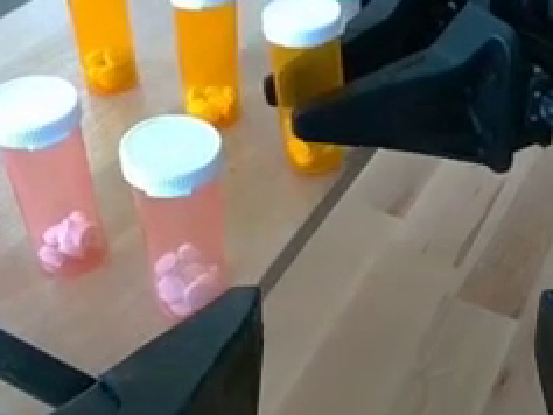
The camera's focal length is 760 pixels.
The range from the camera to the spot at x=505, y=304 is 0.425 metres.
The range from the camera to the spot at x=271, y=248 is 0.263 metres.
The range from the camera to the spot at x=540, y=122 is 0.267 metres.
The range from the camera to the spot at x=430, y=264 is 0.449 metres.
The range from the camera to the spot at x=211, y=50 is 0.292 metres.
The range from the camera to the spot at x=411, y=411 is 0.377 metres.
